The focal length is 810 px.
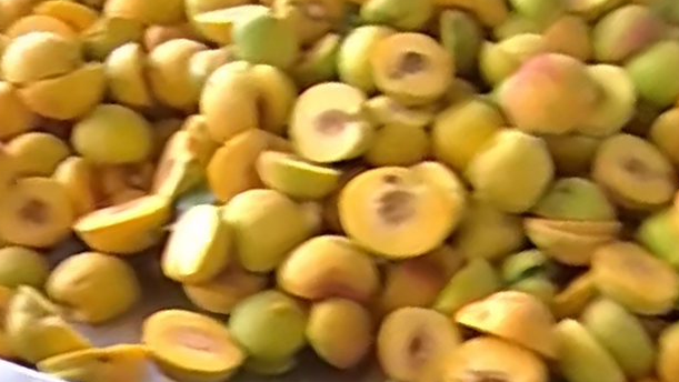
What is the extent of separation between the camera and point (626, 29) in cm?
70.2

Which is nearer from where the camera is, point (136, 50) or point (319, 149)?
point (319, 149)

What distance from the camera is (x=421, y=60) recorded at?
664 mm

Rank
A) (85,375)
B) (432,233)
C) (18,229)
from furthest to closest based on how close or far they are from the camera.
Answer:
(18,229), (432,233), (85,375)

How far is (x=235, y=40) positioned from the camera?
721 mm

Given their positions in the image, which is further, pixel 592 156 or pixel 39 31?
pixel 39 31

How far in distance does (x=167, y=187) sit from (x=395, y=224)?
0.206m

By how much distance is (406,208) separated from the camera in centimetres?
59.0

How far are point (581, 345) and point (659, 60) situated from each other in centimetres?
28.0

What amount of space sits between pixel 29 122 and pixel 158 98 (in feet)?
0.360

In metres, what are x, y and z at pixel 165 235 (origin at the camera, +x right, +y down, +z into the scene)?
(-0.133, 0.035, 0.633)

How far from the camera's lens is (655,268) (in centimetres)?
55.7

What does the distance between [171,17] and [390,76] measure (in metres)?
0.259

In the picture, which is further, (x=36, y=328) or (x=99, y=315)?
(x=99, y=315)

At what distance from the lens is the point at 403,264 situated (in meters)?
0.605

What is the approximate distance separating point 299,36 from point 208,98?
12.0cm

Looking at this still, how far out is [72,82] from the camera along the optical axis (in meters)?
0.706

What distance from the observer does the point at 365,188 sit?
1.962 ft

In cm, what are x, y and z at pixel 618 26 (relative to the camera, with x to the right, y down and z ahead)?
(24.5, -14.5, 69.8)

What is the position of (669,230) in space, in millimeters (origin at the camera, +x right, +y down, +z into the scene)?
(245, 29, 586)

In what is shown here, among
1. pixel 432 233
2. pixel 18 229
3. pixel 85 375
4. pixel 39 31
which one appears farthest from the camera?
pixel 39 31

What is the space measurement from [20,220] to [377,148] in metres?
0.284

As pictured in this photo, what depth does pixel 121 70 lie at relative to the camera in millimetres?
729
